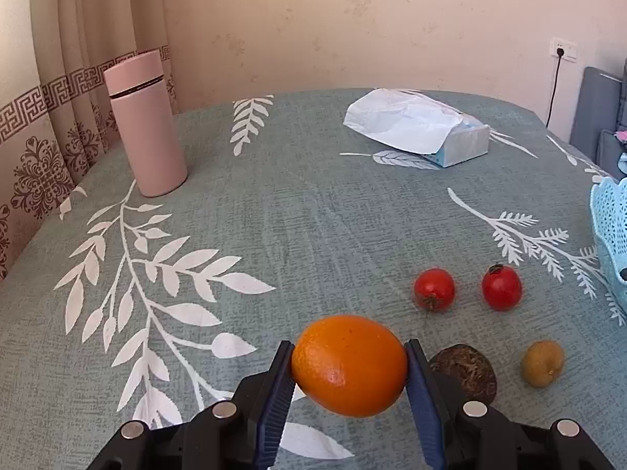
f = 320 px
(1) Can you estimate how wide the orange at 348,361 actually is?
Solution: 4.0 centimetres
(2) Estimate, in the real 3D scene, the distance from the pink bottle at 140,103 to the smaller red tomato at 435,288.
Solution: 31.9 centimetres
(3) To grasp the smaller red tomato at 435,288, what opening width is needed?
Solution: 2.7 centimetres
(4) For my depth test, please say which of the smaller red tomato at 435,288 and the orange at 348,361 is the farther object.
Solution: the smaller red tomato
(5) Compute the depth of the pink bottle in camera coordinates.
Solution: 23.9 centimetres
